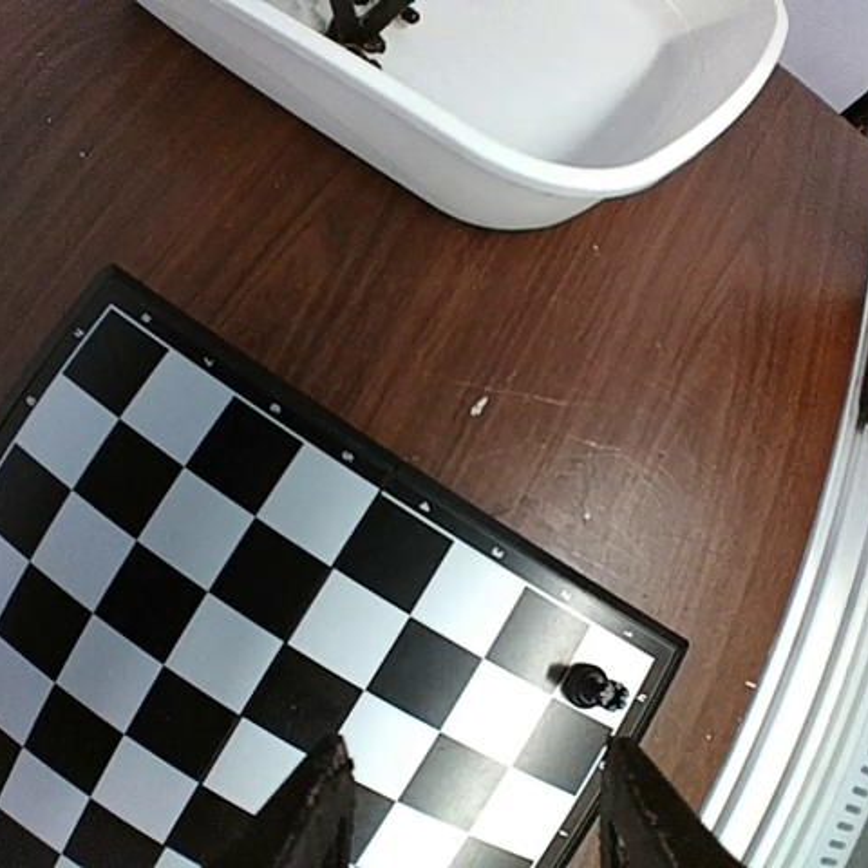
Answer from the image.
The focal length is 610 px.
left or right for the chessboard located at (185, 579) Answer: left
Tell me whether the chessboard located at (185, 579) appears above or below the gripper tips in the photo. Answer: above
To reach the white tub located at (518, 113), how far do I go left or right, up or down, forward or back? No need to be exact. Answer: 1 inch to the right; 5 inches up; 10 inches forward
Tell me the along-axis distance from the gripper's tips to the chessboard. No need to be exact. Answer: ~4 inches
